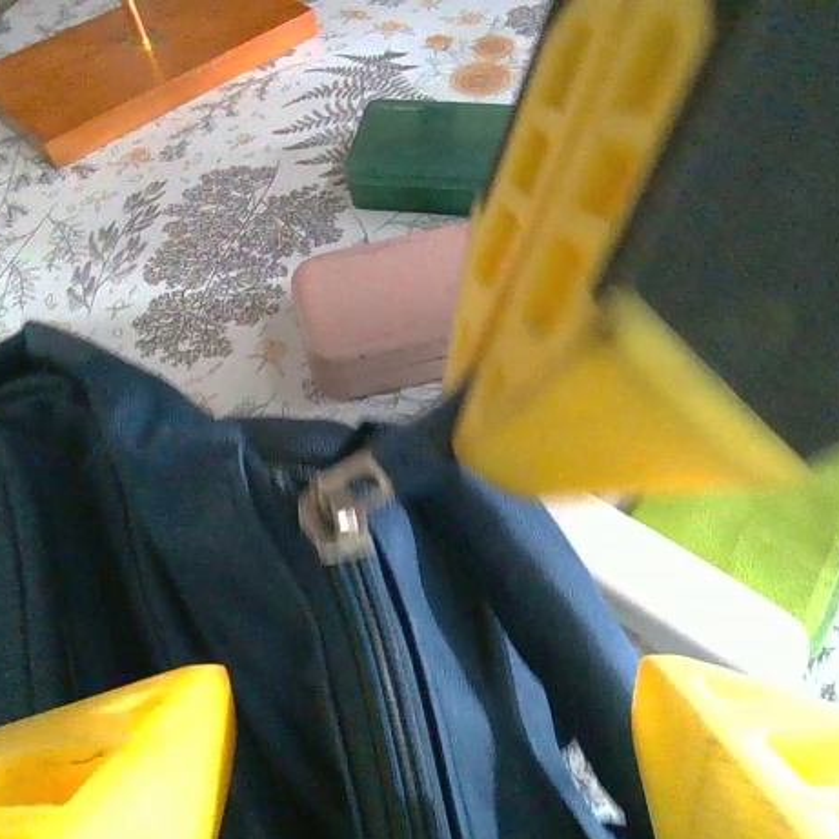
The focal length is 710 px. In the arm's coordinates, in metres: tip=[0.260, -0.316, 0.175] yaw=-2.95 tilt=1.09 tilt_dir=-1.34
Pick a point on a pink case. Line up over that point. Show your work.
Pink case: at (375, 317)
Going straight down, the gripper lands at: (437, 715)
Error right in the picture: about -0.031 m
Error up in the picture: about 0.198 m
Picture right, in the arm's axes = (cos(yaw), sin(yaw)) = (cos(-2.95), sin(-2.95)) = (-0.982, -0.190)
Picture up, in the arm's axes = (-sin(yaw), cos(yaw)) = (0.190, -0.982)
Move = error right * picture right + error up * picture up = -0.031 * (-0.982, -0.190) + 0.198 * (0.190, -0.982) = (0.068, -0.189) m
Goal = tip + move = (0.260, -0.316) + (0.068, -0.189) = (0.328, -0.505) m
Length of the move = sqrt(0.068^2 + (-0.189)^2) = 0.201 m
Lined up before moving (within 0.02 m)? 0.201 >= 0.02, so no
